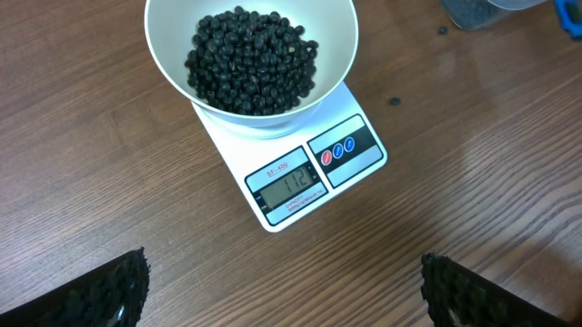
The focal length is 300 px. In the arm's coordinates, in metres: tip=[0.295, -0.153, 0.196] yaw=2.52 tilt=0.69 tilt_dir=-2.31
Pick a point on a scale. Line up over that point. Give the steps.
Scale: at (296, 162)
Where the gripper would land: (269, 244)
Gap right in the image ≈ 0.023 m
Gap up in the image ≈ 0.082 m
Image right, in the arm's axes = (cos(yaw), sin(yaw)) = (cos(2.52), sin(2.52)) = (-0.813, 0.582)
Image up, in the arm's axes = (-sin(yaw), cos(yaw)) = (-0.582, -0.813)
Move = gap right × image right + gap up × image up = 0.023 × (-0.813, 0.582) + 0.082 × (-0.582, -0.813) = (-0.066, -0.053) m
Goal = tip + move = (0.295, -0.153) + (-0.066, -0.053) = (0.229, -0.206) m
Distance to move = √((-0.066)² + (-0.053)²) = 0.085 m
Lined up before moving (within 0.02 m)? 0.085 ≥ 0.02, so no
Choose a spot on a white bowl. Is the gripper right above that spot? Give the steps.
White bowl: at (326, 16)
Where the gripper would land: (269, 244)
Gap right in the image ≈ 0.044 m
Gap up in the image ≈ 0.210 m
Image right, in the arm's axes = (cos(yaw), sin(yaw)) = (cos(2.52), sin(2.52)) = (-0.813, 0.582)
Image up, in the arm's axes = (-sin(yaw), cos(yaw)) = (-0.582, -0.813)
Move = gap right × image right + gap up × image up = 0.044 × (-0.813, 0.582) + 0.210 × (-0.582, -0.813) = (-0.158, -0.145) m
Goal = tip + move = (0.295, -0.153) + (-0.158, -0.145) = (0.137, -0.298) m
Distance to move = √((-0.158)² + (-0.145)²) = 0.214 m
Lined up (within 0.02 m)? 0.214 ≥ 0.02, so no
